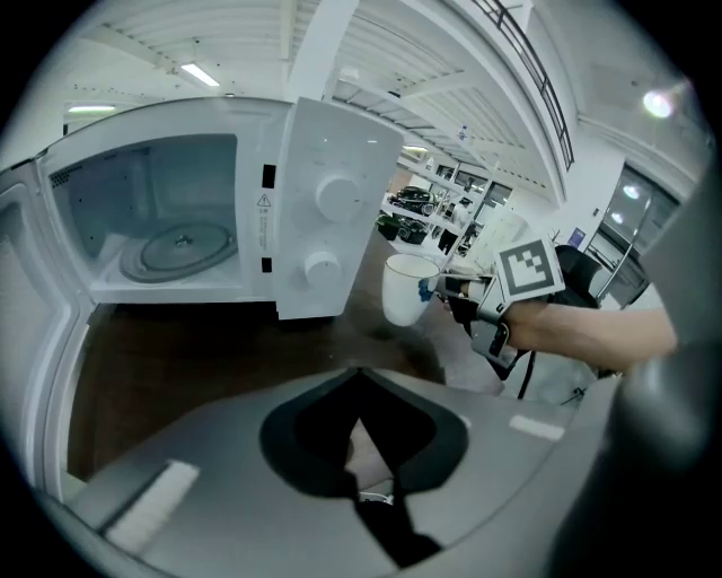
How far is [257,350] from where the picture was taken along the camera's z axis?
185mm

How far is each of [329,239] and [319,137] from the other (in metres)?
0.09

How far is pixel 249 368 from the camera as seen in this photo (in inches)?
6.48

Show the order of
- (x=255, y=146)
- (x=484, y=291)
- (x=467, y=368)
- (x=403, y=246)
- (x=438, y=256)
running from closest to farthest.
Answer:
(x=255, y=146) < (x=484, y=291) < (x=467, y=368) < (x=403, y=246) < (x=438, y=256)

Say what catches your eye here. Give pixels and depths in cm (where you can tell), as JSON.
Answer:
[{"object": "cup", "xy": [406, 289], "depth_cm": 23.9}, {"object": "glass turntable", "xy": [177, 250]}]

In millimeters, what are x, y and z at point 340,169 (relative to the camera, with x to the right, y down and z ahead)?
(-15, -97, 120)

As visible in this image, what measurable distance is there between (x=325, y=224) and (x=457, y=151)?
2.21 metres

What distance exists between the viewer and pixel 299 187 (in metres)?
0.12

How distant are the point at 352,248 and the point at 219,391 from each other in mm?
210

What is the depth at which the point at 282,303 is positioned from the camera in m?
0.20

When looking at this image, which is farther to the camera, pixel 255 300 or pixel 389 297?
pixel 389 297

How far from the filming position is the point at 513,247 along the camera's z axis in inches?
6.14

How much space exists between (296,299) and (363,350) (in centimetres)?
11.8

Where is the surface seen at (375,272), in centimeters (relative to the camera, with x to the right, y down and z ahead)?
(3.9, -4.3, 41.7)

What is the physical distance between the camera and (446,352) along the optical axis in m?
0.28

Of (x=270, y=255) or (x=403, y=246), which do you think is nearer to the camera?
(x=270, y=255)

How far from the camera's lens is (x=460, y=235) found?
1.93m

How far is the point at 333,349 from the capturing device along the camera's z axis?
22.2cm
